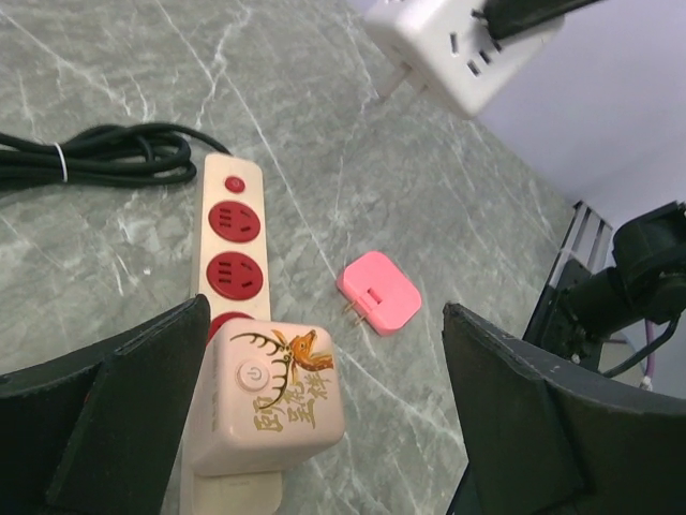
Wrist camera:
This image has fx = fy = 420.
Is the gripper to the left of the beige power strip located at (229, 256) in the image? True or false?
false
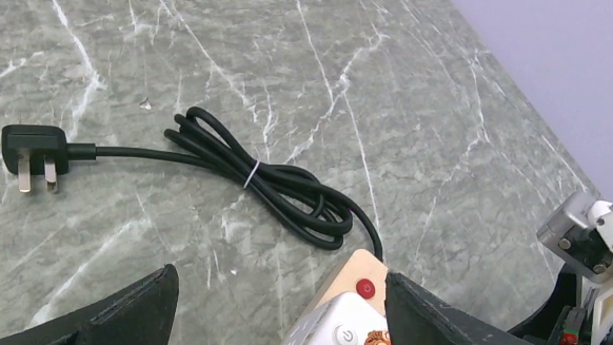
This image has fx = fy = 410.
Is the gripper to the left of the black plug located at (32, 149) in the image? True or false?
false
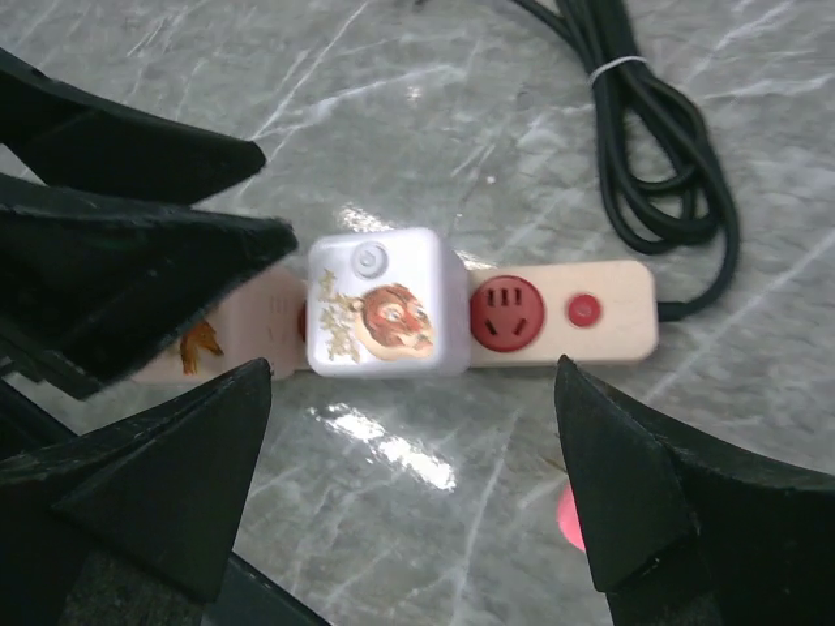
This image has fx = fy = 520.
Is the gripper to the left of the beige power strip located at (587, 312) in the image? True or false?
true
